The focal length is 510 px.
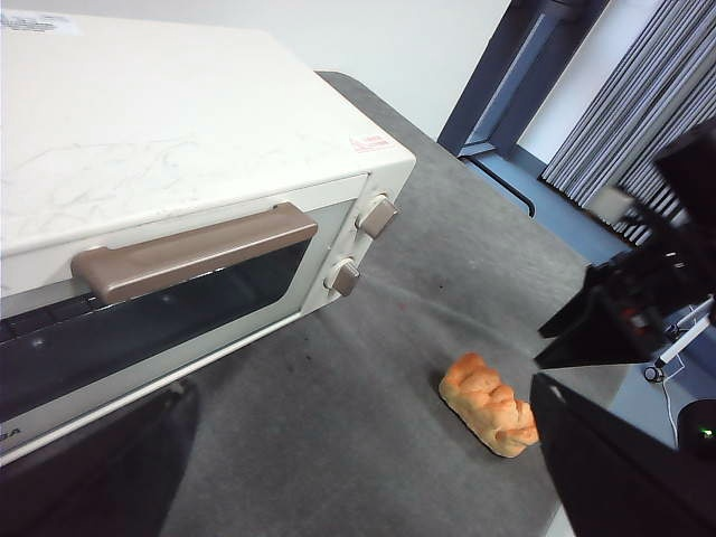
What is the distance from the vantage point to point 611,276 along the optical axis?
39.2cm

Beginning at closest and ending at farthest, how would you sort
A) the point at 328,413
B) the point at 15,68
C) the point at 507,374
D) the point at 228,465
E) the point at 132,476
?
1. the point at 132,476
2. the point at 15,68
3. the point at 228,465
4. the point at 328,413
5. the point at 507,374

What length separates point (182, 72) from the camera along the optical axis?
34.7 cm

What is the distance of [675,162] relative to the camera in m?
0.33

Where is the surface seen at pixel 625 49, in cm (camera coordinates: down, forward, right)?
(-119.1, 276.7, 140.5)

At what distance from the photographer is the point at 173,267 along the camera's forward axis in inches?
9.34

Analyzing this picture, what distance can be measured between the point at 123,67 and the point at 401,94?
109.6 centimetres

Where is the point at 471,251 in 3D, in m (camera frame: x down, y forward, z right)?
(-0.027, 0.755, 0.156)

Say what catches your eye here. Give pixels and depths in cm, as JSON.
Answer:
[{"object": "oven", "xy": [168, 145], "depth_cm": 28.1}, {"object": "golden-orange bread", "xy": [490, 404], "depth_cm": 47.5}]

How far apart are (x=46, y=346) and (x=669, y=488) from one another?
28.2cm

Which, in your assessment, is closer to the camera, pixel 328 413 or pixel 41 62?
pixel 41 62

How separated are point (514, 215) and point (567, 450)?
856 millimetres

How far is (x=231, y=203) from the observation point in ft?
0.90

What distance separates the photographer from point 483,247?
2.557 ft

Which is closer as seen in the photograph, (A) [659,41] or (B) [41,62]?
(B) [41,62]

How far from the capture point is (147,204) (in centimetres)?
24.2

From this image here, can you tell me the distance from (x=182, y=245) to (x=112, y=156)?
5.9 centimetres

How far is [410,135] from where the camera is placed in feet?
3.23
